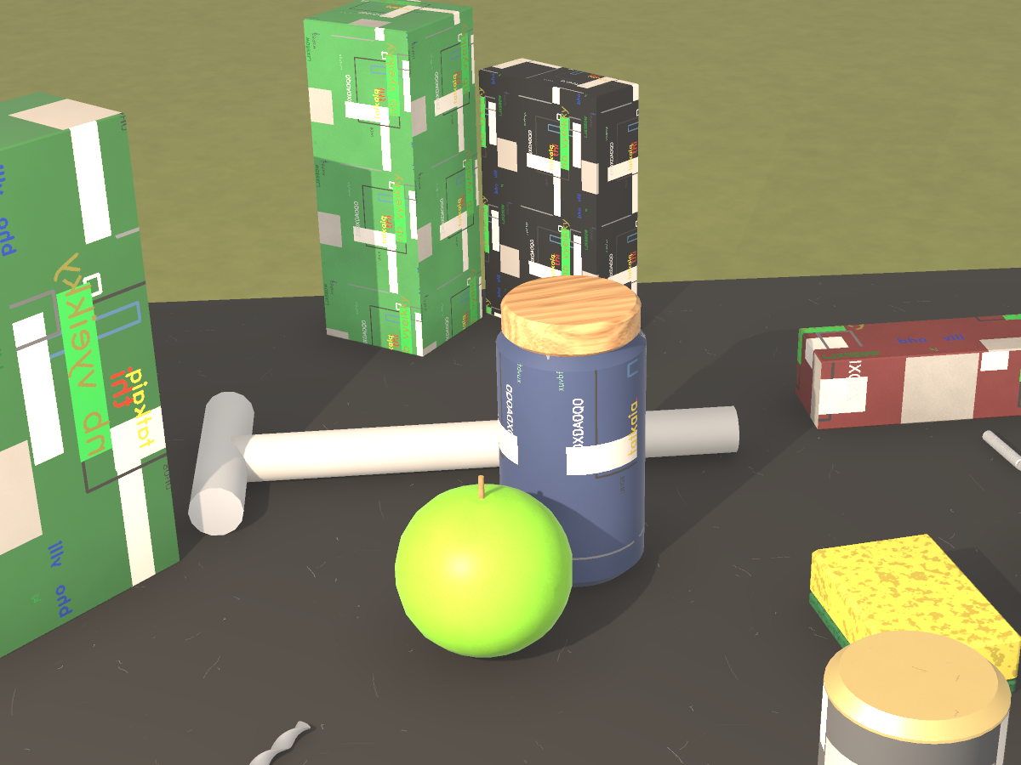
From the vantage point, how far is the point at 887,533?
83.0 cm

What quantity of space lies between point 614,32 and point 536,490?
148.87 inches

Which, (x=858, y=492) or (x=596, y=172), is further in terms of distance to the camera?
(x=596, y=172)

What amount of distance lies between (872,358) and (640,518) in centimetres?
19.7

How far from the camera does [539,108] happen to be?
0.997 meters

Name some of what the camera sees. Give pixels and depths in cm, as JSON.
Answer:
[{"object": "sponge", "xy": [908, 597], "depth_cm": 72.5}]

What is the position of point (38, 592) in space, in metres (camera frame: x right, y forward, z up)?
(-0.209, 0.756, -0.093)

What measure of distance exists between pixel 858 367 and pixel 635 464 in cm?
19.8

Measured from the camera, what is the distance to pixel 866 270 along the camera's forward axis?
287.4cm

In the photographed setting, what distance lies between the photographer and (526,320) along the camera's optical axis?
2.432ft

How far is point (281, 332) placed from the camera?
1070 mm

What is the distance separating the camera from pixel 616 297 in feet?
2.496

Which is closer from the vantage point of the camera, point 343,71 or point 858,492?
point 858,492

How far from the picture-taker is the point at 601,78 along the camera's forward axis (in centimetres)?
99.8

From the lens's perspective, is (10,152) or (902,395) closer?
(10,152)

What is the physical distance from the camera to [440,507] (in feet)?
2.377

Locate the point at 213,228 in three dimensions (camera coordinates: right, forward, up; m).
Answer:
(-0.544, 3.139, 0.283)

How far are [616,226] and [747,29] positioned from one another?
139.79 inches
